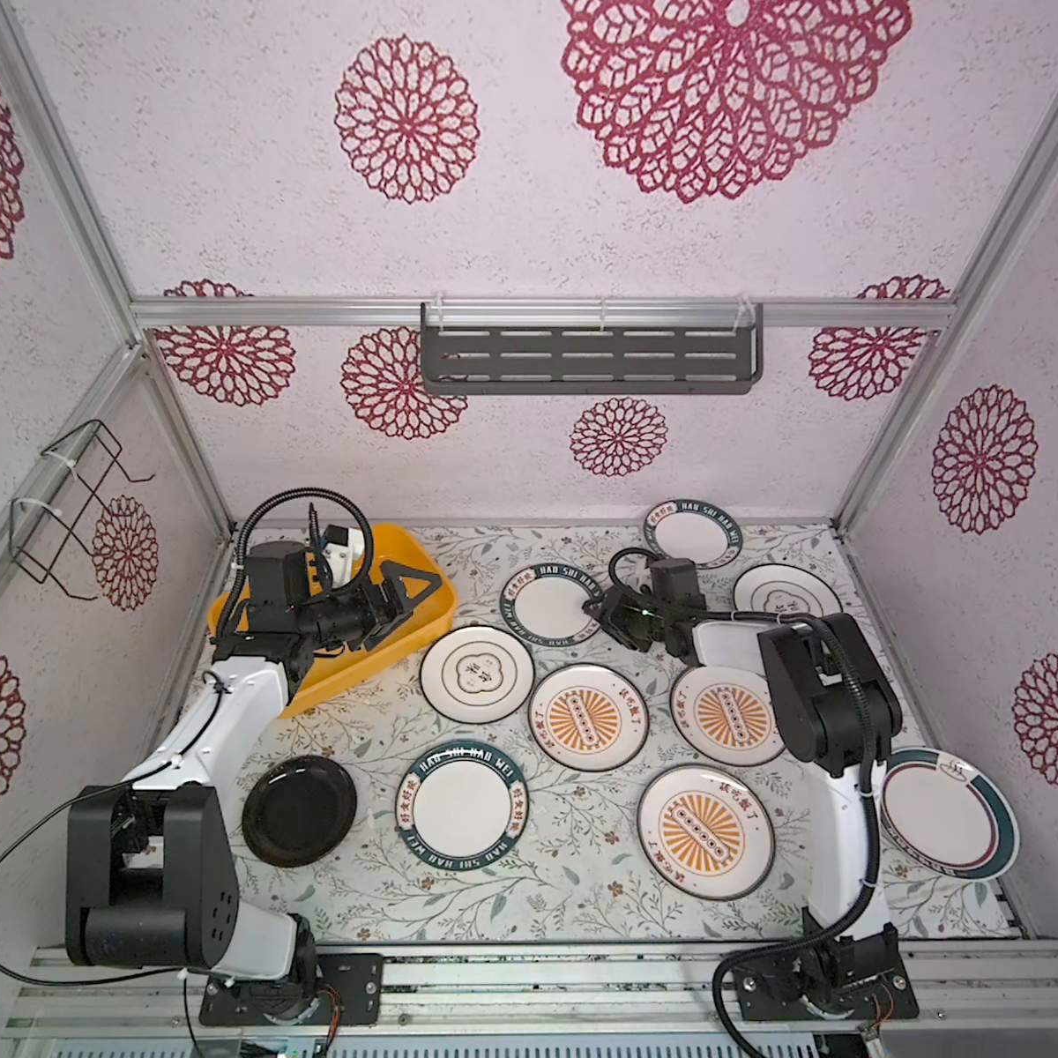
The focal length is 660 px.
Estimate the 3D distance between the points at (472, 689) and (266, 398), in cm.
58.4
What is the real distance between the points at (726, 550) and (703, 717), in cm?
35.5
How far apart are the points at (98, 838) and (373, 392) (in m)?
0.81
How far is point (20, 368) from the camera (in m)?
0.76
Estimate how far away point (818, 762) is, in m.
0.60
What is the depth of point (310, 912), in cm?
81.4
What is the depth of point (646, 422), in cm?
113.6
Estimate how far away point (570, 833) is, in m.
0.87
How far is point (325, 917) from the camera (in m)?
0.81
